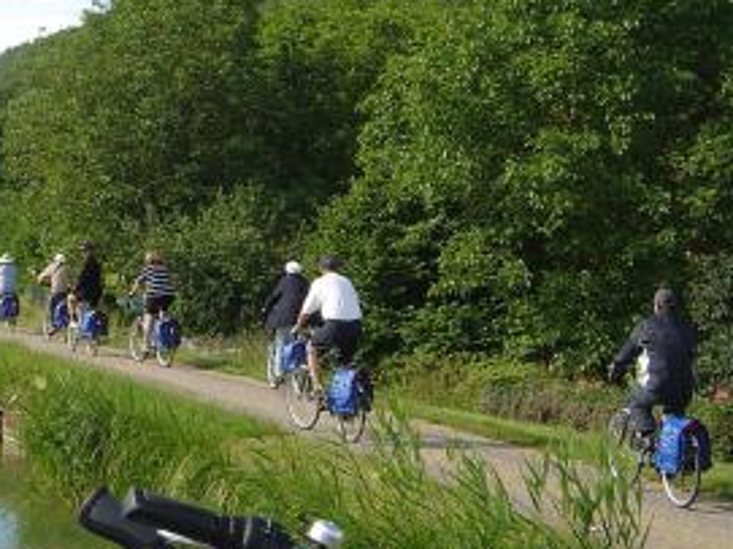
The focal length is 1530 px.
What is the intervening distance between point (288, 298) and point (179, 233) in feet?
35.1

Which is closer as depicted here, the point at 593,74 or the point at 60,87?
the point at 593,74

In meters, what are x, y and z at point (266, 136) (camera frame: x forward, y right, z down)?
(31.43, -2.06, -2.84)

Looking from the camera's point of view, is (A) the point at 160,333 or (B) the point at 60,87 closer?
(A) the point at 160,333

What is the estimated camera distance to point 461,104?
71.7 ft

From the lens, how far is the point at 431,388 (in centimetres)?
2029

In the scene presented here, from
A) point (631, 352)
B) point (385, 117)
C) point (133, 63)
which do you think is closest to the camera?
point (631, 352)

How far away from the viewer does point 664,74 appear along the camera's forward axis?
20.9 meters

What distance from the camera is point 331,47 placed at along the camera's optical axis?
33.4 meters

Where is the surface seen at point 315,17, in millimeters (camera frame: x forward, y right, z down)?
(36708, -1238, -6153)

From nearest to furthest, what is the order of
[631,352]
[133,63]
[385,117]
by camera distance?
[631,352], [385,117], [133,63]

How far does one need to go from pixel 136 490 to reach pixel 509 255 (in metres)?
20.2

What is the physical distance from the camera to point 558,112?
71.1 feet

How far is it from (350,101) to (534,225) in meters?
11.5

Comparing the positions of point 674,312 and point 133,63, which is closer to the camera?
point 674,312

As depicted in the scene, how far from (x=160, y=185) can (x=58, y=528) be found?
56.3 feet

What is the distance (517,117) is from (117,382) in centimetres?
850

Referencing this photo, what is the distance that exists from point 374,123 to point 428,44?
182 centimetres

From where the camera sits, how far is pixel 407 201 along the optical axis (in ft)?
79.5

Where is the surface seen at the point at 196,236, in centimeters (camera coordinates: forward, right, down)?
(2594, -290, -65)

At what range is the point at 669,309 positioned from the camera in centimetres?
1139

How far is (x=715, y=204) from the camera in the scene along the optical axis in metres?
20.3

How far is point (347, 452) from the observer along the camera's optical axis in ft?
31.9
